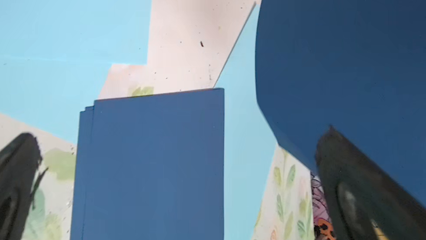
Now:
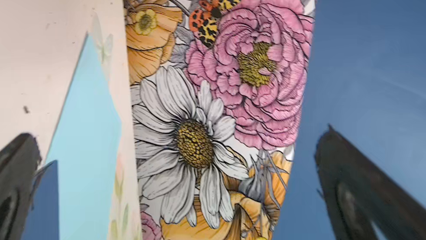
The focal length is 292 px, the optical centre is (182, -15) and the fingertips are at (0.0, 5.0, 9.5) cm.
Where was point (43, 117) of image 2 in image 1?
[214, 54]
